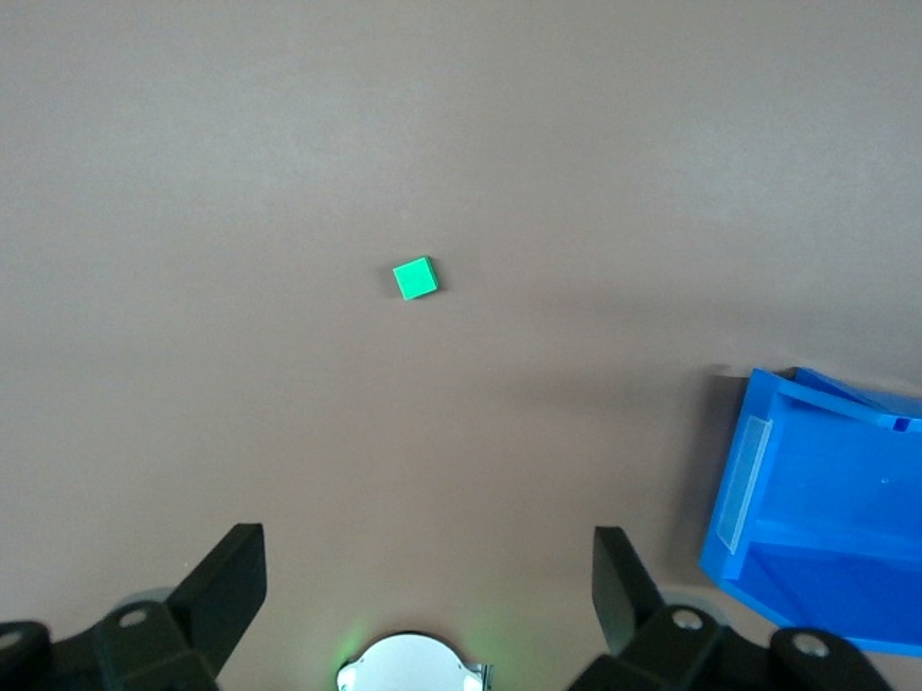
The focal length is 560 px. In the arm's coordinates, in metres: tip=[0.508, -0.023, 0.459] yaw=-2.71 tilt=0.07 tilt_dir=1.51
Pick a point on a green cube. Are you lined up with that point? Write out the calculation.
Green cube: pixel (414, 277)
Spot straight below the gripper: (470, 346)
Error right in the image ≈ -0.056 m
Error up in the image ≈ 0.075 m
Image right, in the arm's axes = (cos(yaw), sin(yaw)) = (cos(-2.71), sin(-2.71)) = (-0.908, -0.418)
Image up, in the arm's axes = (-sin(yaw), cos(yaw)) = (0.418, -0.908)
Move = error right * image right + error up * image up = -0.056 * (-0.908, -0.418) + 0.075 * (0.418, -0.908) = (0.082, -0.045) m
Target = tip + move = (0.508, -0.023) + (0.082, -0.045) = (0.590, -0.068) m
Length of the move = sqrt(0.082^2 + (-0.045)^2) = 0.094 m
Lined up (within 0.02 m)? 0.094 >= 0.02, so no
